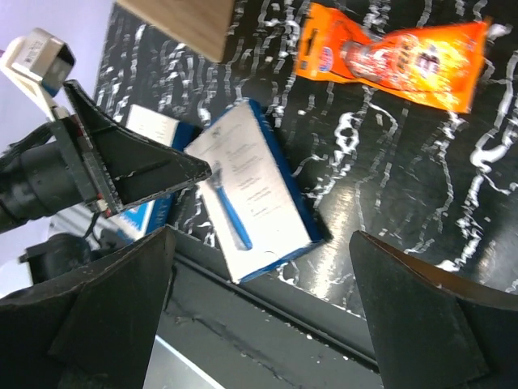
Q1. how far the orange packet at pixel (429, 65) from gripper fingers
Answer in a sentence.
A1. I'd put it at 24 cm.

